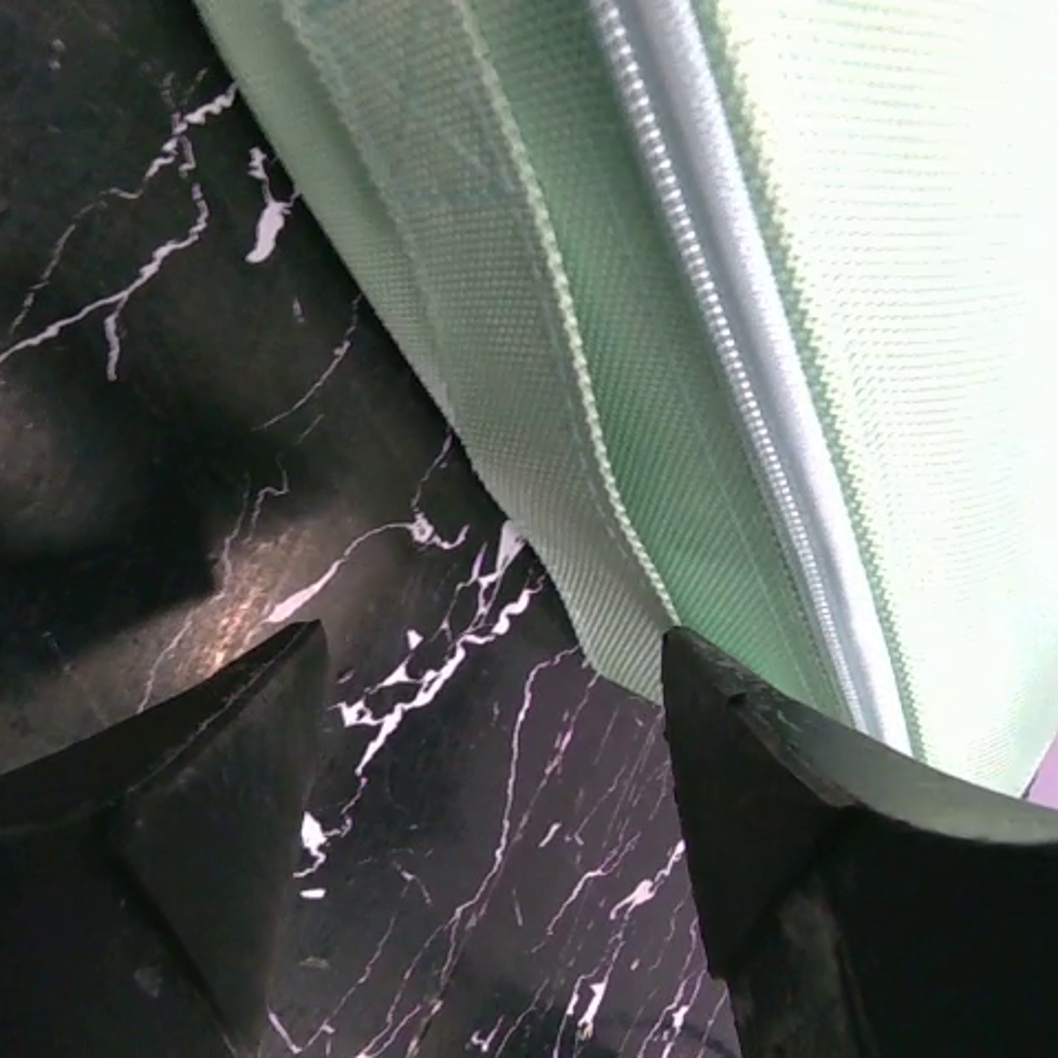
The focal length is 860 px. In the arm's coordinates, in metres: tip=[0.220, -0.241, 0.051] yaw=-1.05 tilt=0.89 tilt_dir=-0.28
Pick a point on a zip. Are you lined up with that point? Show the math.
Zip: pixel (655, 49)
Where the gripper would land, going straight down: (352, 582)
Error right in the picture: about -0.018 m (as if seen from straight overhead; perspective puts the point's pixel right of the landing spot)
Error up in the picture: about 0.083 m
Picture right, in the arm's axes = (cos(yaw), sin(yaw)) = (cos(-1.05), sin(-1.05)) = (0.498, -0.867)
Picture up, in the arm's axes = (-sin(yaw), cos(yaw)) = (0.867, 0.498)
Move = error right * picture right + error up * picture up = -0.018 * (0.498, -0.867) + 0.083 * (0.867, 0.498) = (0.063, 0.057) m
New position = tip + move = (0.220, -0.241) + (0.063, 0.057) = (0.283, -0.184) m
Distance to move = sqrt(0.063^2 + 0.057^2) = 0.085 m
Lined up (within 0.02 m)? 0.085 >= 0.02, so no
